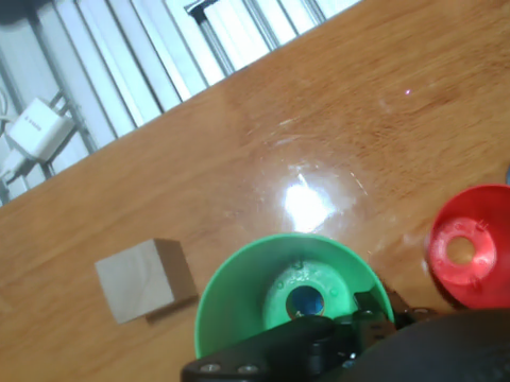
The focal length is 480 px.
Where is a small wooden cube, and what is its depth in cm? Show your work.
Position in the image: (145, 274)
Endpoints: (104, 293), (186, 263)
Size in the image = √((186 − 104)² + (293 − 263)²) = 87 px
Physical size ≈ 6.5 cm
Distance = focal length × physical size ÷ size in the image = 480 × 6.5 ÷ 87 = 35.9 cm
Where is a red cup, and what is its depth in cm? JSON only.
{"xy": [494, 215], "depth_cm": 34.6}
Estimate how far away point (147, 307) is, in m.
0.344
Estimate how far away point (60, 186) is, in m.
0.420
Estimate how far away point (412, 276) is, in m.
0.376
